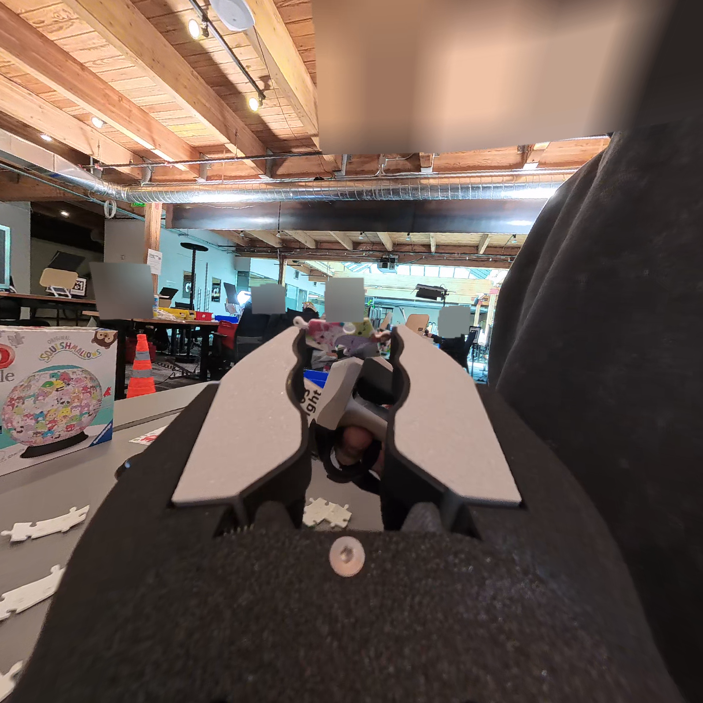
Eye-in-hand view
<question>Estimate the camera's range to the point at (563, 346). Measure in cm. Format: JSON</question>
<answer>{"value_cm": 24.1}</answer>
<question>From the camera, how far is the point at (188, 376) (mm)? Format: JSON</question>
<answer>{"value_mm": 3885}</answer>
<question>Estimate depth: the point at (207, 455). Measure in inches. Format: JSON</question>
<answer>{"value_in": 2.8}</answer>
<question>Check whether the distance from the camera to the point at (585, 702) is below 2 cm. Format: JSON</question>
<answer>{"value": false}</answer>
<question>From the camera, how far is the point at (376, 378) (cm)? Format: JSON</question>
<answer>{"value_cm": 19.2}</answer>
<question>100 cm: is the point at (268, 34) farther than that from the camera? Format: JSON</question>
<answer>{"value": true}</answer>
